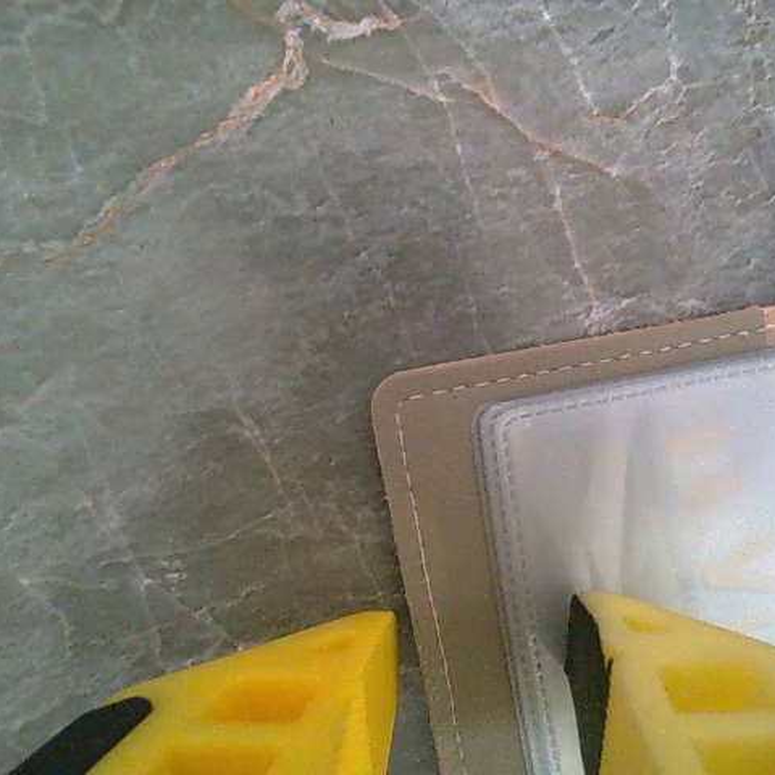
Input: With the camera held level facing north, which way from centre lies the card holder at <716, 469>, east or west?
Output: east
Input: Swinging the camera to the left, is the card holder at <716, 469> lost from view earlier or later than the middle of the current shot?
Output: earlier
